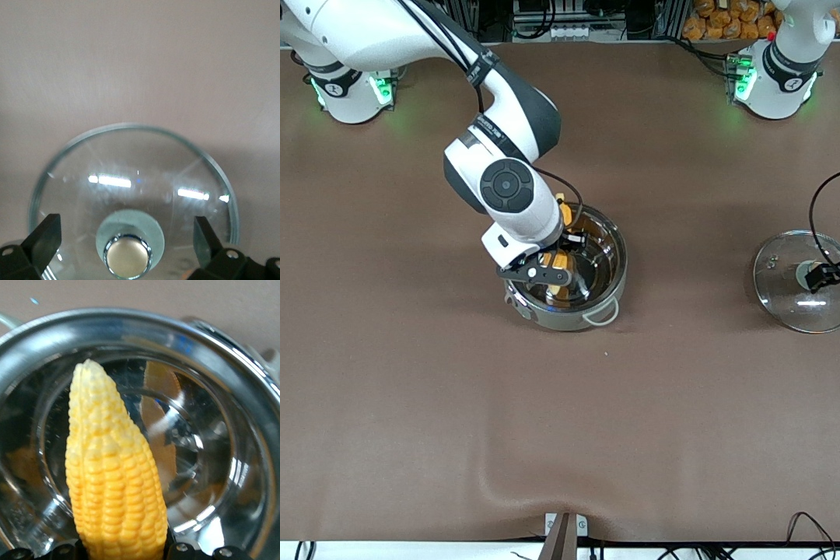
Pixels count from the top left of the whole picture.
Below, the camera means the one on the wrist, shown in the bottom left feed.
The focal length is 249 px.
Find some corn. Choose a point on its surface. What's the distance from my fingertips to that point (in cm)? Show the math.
Where the fingertips would meet: pixel (132, 525), depth ≈ 16.4 cm
Corn: pixel (114, 505), depth ≈ 10.5 cm
Ahead = object depth − fingertip depth = 10.5 − 16.4 = -5.9 cm
Right of the fingertips ≈ -0.4 cm
Down from the fingertips ≈ -3.0 cm
Distance = √(ahead² + right² + down²) = √((-5.9)² + (-0.4)² + (-3.0)²) = 6.6 cm
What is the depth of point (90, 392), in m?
0.104
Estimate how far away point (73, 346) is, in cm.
13.2
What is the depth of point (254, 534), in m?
0.174
